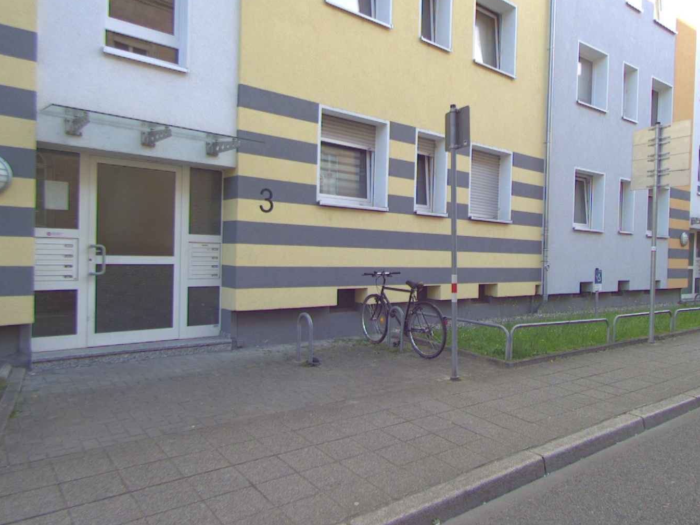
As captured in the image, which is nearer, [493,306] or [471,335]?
[471,335]

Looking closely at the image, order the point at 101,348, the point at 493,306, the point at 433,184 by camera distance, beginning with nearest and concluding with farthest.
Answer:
the point at 101,348 → the point at 433,184 → the point at 493,306

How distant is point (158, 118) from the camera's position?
614 cm

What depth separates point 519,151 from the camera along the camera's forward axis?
10.0m

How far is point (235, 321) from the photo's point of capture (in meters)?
6.85

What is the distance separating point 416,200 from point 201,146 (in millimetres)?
3862

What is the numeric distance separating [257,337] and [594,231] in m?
8.47

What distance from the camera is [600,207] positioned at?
12.0 meters

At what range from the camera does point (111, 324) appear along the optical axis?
6.30 m

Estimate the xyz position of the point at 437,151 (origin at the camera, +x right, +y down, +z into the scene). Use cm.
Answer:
(155, -188, 901)

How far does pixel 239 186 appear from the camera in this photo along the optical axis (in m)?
6.63

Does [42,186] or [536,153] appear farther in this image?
[536,153]

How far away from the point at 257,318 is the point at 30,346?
2.48 m

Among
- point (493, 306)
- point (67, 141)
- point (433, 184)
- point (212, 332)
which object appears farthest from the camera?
point (493, 306)

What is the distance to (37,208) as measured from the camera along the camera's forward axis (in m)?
5.86

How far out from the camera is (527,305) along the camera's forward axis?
10.6 m

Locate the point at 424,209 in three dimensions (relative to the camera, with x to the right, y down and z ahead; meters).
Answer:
(1.25, -0.83, 8.46)

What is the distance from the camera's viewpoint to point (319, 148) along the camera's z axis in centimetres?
782

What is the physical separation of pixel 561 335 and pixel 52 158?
701 centimetres

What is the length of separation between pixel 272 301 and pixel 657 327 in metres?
6.74

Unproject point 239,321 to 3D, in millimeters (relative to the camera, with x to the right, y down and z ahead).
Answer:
(-1425, 738, 6877)

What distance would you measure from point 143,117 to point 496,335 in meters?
5.24

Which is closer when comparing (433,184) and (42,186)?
(42,186)
